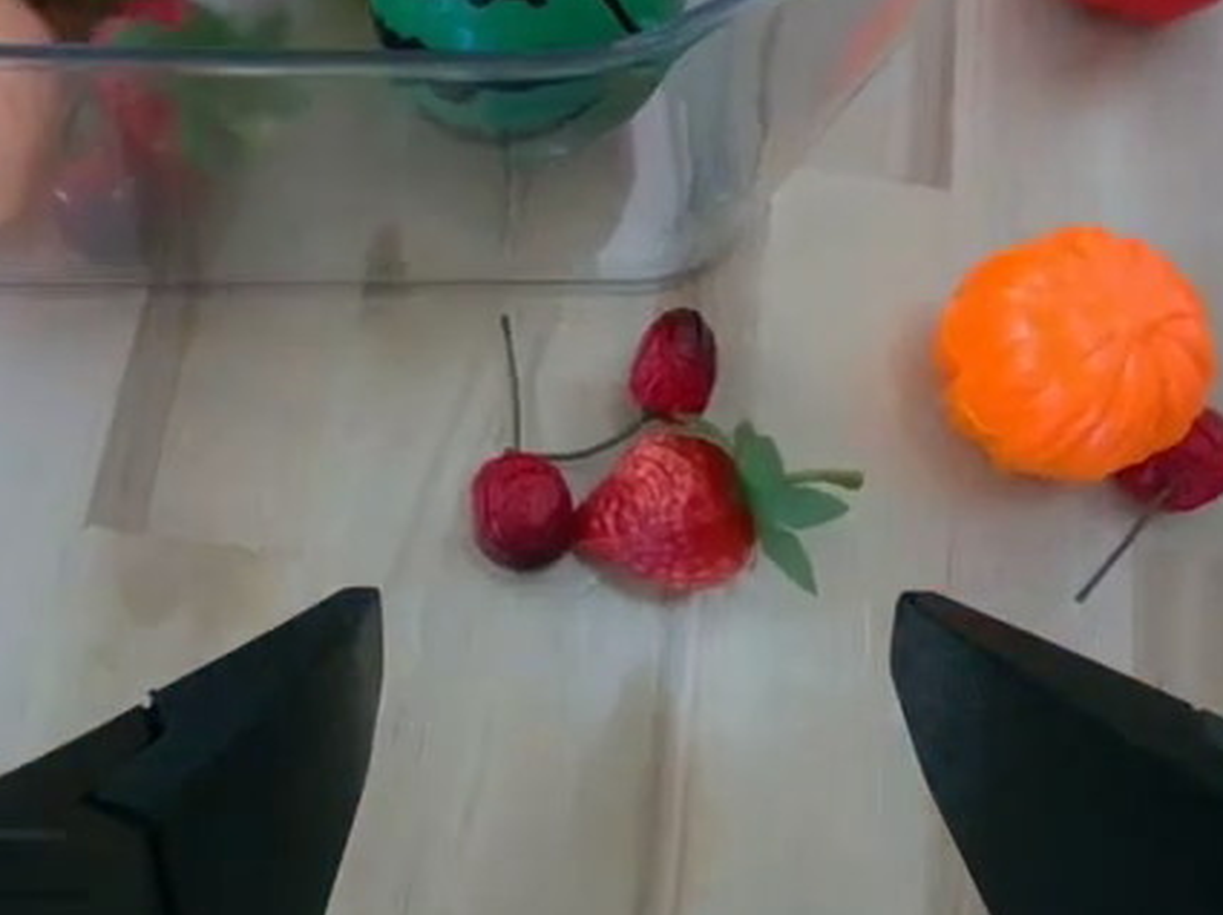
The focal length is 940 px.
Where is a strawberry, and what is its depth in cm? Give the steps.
Pixel: (669, 504)
Opposite edges: (679, 592), (748, 425)
Span in the image = sqrt((748 - 679)**2 + (592 - 425)**2) = 181 px
True span ~ 3.6 cm
Depth = focal length * true span / span in the image = 940 * 3.6 / 181 = 18.7 cm
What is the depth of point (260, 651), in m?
0.086
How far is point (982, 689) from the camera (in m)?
0.088
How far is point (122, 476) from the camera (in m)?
0.187
